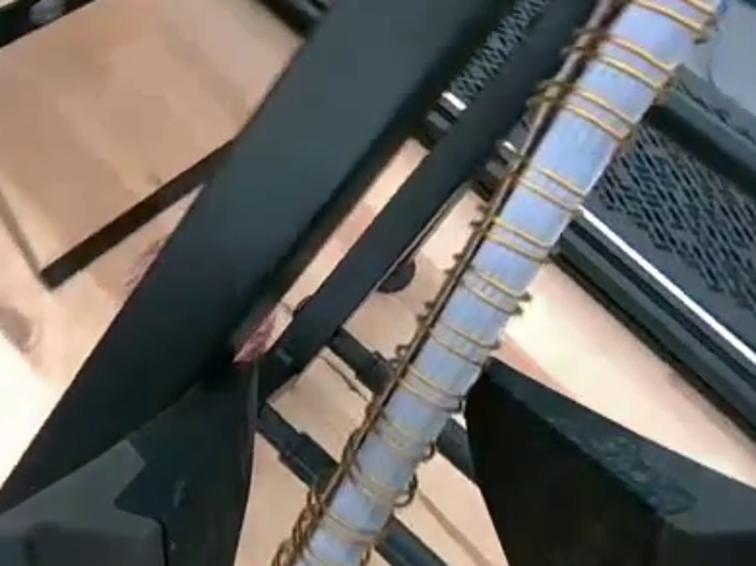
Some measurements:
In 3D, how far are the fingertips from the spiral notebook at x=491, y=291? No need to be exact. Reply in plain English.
Distance from the fingertips to the spiral notebook at x=491, y=291: 4 cm.
